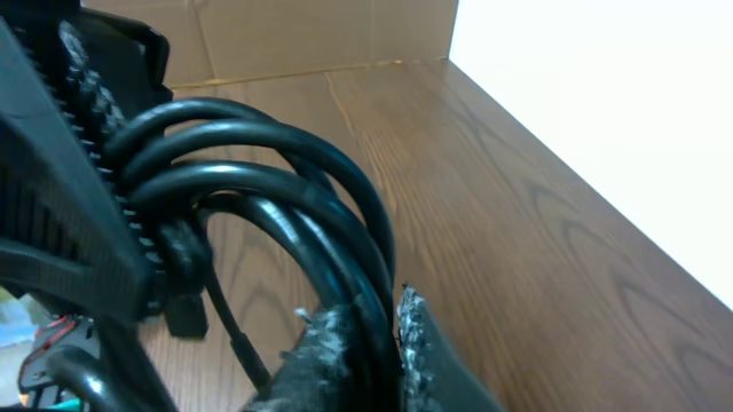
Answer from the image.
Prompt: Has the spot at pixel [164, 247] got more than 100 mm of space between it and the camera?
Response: No.

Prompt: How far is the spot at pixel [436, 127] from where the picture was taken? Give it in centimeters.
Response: 76.1 cm.

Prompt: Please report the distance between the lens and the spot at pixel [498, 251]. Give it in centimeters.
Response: 53.3 cm.

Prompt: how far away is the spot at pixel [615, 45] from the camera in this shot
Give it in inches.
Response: 21.6 in.

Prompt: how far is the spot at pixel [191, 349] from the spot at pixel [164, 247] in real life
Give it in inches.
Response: 15.9 in.

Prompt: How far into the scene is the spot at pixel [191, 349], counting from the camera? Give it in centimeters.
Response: 42.6 cm.

